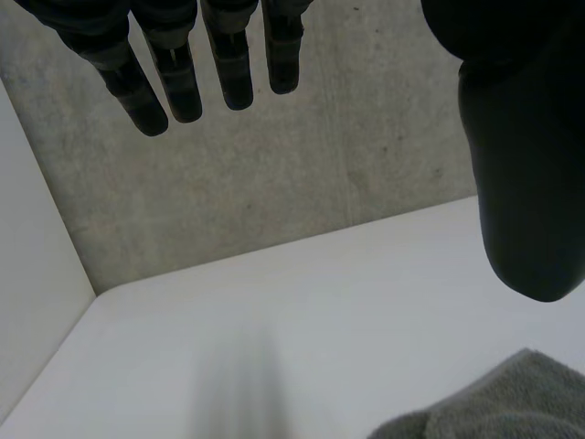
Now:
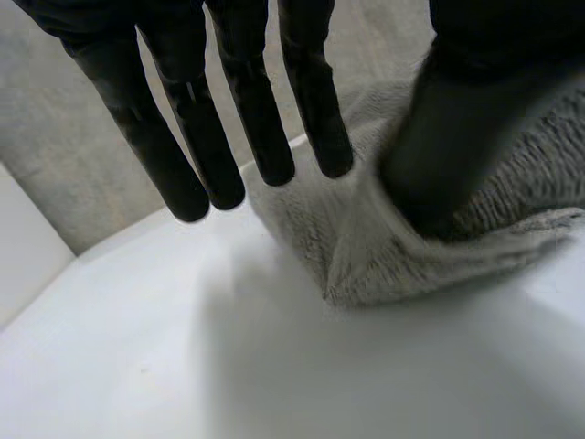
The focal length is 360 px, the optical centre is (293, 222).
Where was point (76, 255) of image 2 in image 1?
[96, 294]
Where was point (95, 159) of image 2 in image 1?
[129, 229]
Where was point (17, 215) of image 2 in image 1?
[66, 264]
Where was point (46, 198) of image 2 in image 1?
[85, 248]
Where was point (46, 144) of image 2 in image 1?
[96, 212]
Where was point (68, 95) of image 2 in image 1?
[122, 184]
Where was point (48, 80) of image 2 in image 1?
[112, 172]
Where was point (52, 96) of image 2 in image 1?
[111, 182]
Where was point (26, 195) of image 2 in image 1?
[72, 243]
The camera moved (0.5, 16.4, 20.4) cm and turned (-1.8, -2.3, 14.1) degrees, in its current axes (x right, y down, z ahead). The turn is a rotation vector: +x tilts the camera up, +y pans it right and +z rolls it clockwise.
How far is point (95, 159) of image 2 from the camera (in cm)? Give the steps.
Same point in image 1: (129, 229)
Lens distortion: small
With the camera's turn undone = (129, 229) rotated by (1.8, 2.3, -14.1) degrees = (151, 255)
Parallax in y = 255 − 159 = 96 px
Pixels from centre = 255 − 222 = 33 px
Depth = (focal length × move down − pixels from centre × move ahead) ÷ parallax = (360 × 16.4 − 33 × 20.4) ÷ 96 = (5904 − 673.2) ÷ 96 = 5230.8 ÷ 96 = 54.5 cm
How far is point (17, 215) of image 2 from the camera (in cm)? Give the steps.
Same point in image 1: (66, 264)
Lens distortion: small
With the camera's turn undone = (66, 264) rotated by (1.8, 2.3, -14.1) degrees = (102, 303)
Parallax in y = 303 − 215 = 88 px
Pixels from centre = 303 − 222 = 81 px
Depth = (focal length × move down − pixels from centre × move ahead) ÷ parallax = (360 × 16.4 − 81 × 20.4) ÷ 88 = (5904 − 1652.4) ÷ 88 = 4251.6 ÷ 88 = 48.3 cm
